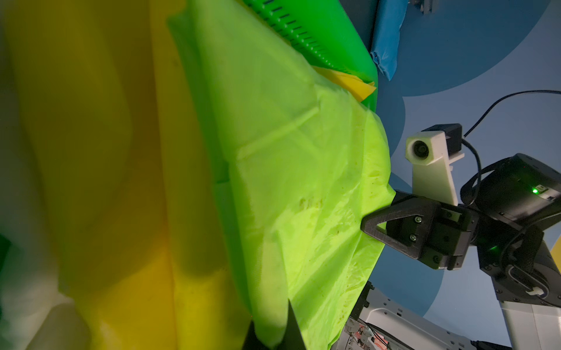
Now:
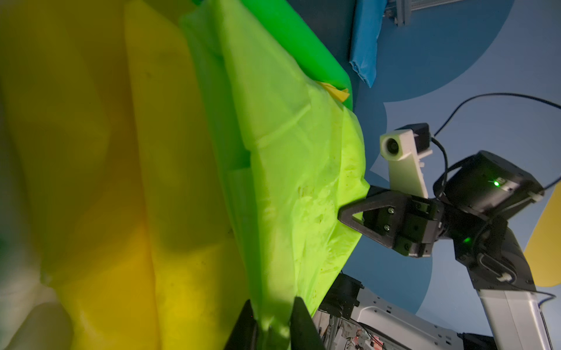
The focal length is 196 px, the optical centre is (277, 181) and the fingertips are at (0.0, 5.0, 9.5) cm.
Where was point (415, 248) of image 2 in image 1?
[445, 261]
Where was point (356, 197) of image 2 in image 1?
[380, 205]
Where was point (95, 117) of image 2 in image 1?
[120, 112]
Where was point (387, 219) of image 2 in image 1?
[413, 229]
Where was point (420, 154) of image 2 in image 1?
[451, 158]
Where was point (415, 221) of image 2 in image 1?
[445, 232]
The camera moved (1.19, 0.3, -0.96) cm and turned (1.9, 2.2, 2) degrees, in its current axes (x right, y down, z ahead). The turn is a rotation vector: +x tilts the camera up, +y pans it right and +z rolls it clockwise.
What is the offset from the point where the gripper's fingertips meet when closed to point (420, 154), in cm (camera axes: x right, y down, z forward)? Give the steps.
In image 1: (451, 158)
Lens distortion: small
Without the rotation = (451, 158) rotated by (-1.9, -2.2, -2) degrees = (437, 159)
Disparity in x = 437 - 420 = 17 px
Pixels from centre = 437 - 277 = 160 px
Depth = (focal length × move right - pixels from centre × move ahead) / disparity = (196 × 1.19 - 160 × (-0.96)) / 17 = (233.24 - (-153.6)) / 17 = 386.84 / 17 = 22.8 cm
Right of the camera ≈ 16.7 cm
Down from the camera ≈ -3.0 cm
From the fingertips = (right, down, depth) - fingertips = (16.7, -3.0, 22.8) - (0.0, 5.0, 9.5) = (16.7, -8.0, 13.3) cm
Between the fingers? no
